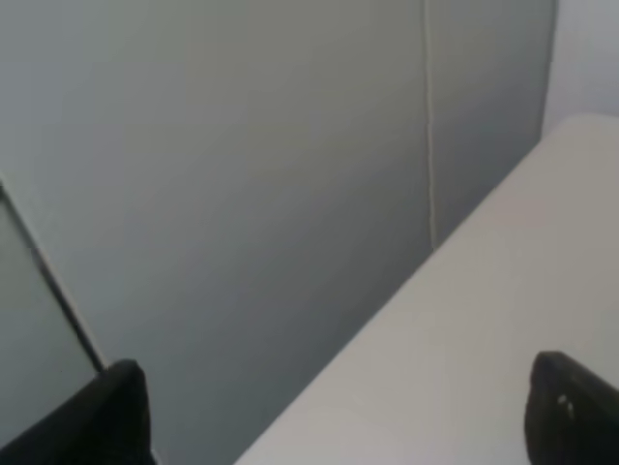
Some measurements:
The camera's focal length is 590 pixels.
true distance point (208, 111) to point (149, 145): 5cm
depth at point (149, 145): 39cm
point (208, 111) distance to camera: 42cm
